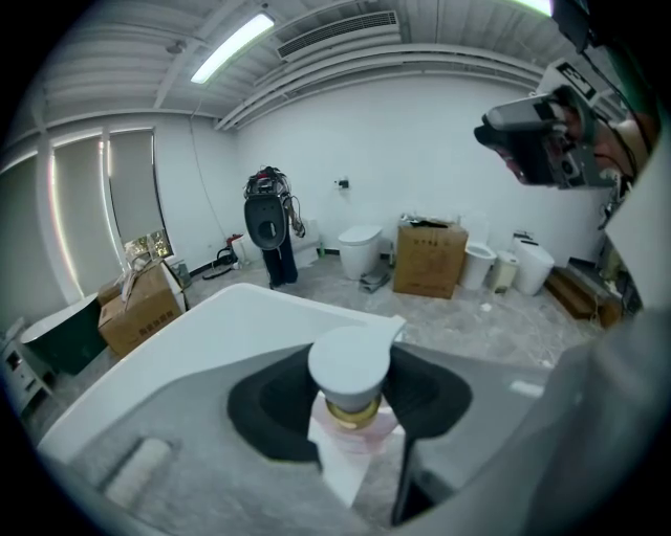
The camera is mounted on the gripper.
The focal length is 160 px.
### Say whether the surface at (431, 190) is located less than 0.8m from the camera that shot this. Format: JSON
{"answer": false}

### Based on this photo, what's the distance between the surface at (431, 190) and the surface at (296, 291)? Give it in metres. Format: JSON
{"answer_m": 2.00}

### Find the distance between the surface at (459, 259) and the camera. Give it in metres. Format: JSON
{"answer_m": 1.19}

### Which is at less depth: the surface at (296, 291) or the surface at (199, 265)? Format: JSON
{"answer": "surface at (296, 291)"}

